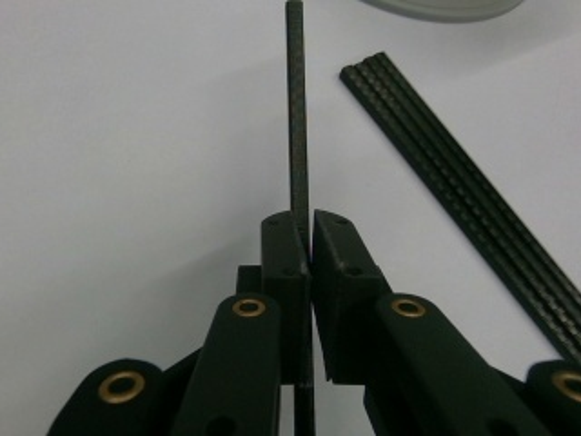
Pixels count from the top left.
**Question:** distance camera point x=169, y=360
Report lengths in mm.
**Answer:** It's 119 millimetres away.

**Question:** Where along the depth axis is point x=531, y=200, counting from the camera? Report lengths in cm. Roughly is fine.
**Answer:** 17 centimetres.

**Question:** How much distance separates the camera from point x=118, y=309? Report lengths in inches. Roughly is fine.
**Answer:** I'd estimate 5 inches.

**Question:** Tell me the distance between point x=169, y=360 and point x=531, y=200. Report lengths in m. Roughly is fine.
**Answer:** About 0.16 metres.

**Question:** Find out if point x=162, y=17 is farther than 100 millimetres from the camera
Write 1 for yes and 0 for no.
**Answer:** 1

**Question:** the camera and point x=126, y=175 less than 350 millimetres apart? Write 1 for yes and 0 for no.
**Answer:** 1

